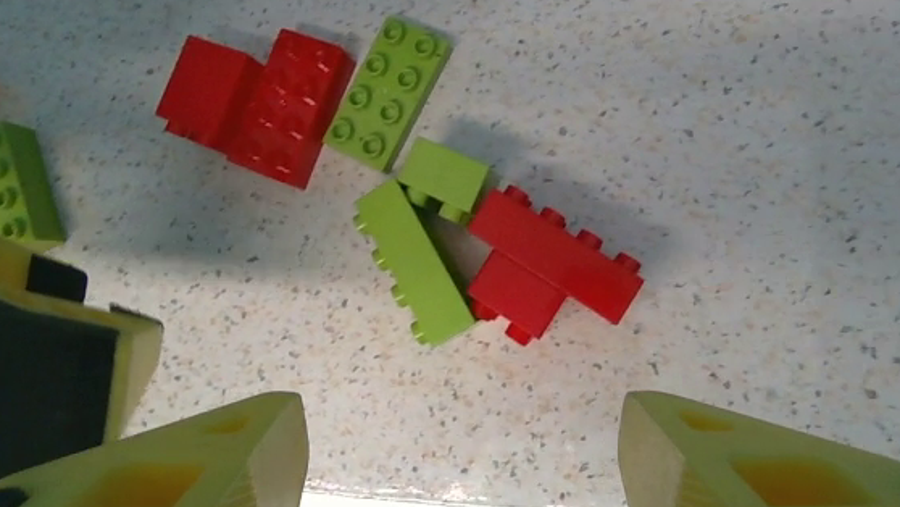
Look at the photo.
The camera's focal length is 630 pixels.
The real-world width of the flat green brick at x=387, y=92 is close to 3.4 cm.
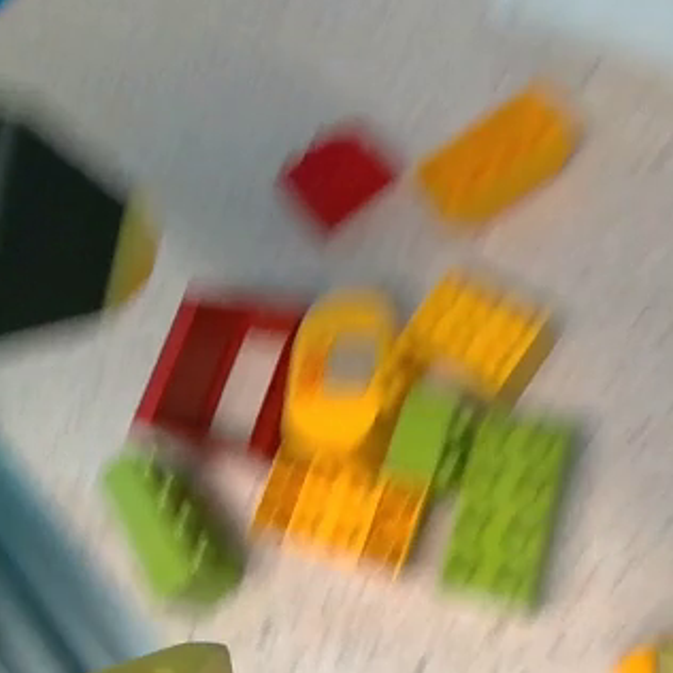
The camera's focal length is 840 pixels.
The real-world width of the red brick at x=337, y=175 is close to 4.1 cm.
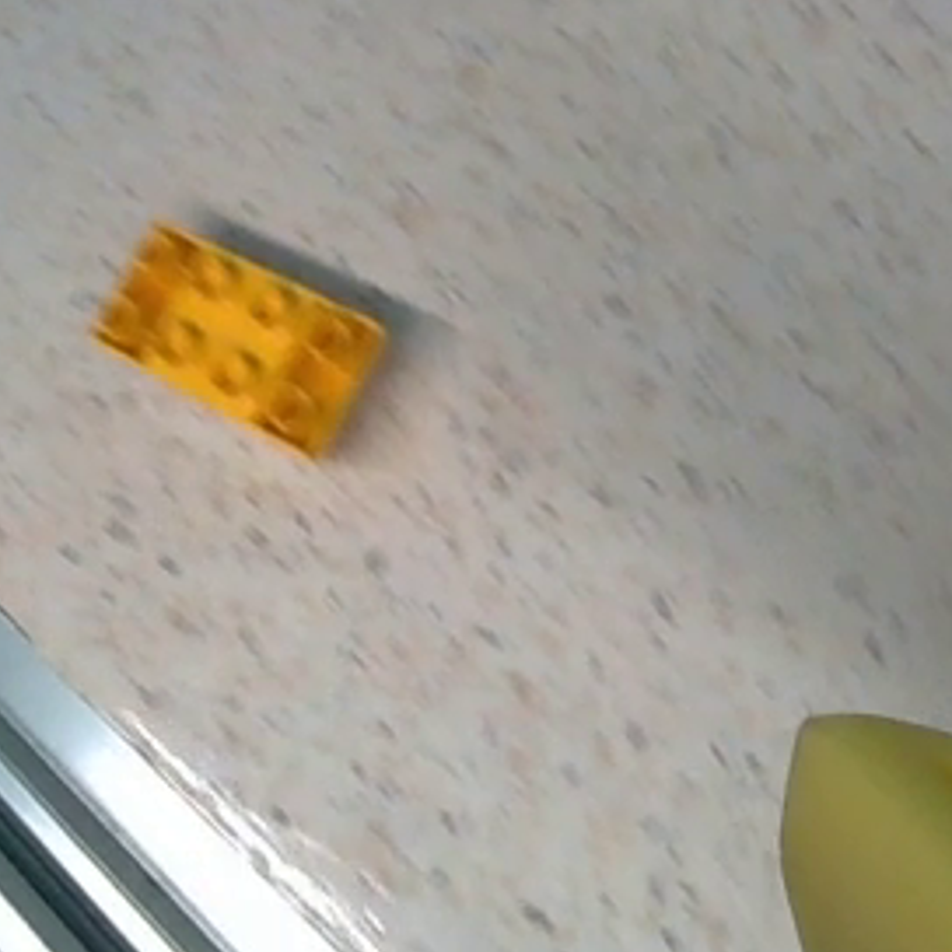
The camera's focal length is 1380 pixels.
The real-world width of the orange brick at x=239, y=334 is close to 3.2 cm.
